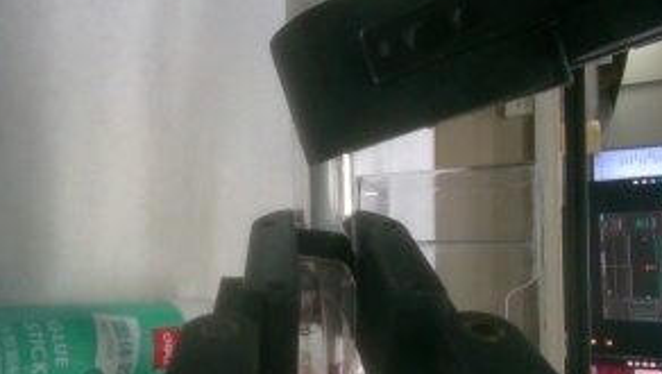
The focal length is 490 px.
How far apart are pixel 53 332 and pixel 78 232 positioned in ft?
0.127

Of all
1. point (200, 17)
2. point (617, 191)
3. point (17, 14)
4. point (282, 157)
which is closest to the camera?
point (17, 14)

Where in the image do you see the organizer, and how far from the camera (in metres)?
(468, 218), 0.276 metres

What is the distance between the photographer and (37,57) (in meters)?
0.120

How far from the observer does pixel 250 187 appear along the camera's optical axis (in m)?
0.206

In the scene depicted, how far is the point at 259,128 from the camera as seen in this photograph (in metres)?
0.216

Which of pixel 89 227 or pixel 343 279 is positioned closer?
pixel 343 279

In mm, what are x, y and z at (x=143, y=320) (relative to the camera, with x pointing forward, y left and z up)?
(118, 47, -34)

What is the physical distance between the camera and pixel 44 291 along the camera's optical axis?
11.7 cm

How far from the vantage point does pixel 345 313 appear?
84 millimetres

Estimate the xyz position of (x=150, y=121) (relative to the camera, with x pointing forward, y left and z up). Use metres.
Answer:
(0.155, 0.058, 0.021)

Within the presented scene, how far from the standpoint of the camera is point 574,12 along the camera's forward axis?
67 mm

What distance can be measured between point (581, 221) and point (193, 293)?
107.5 cm

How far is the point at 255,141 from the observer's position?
0.212 meters

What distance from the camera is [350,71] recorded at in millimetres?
64

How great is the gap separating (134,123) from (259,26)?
0.302 feet

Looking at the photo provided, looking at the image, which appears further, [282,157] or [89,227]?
[282,157]
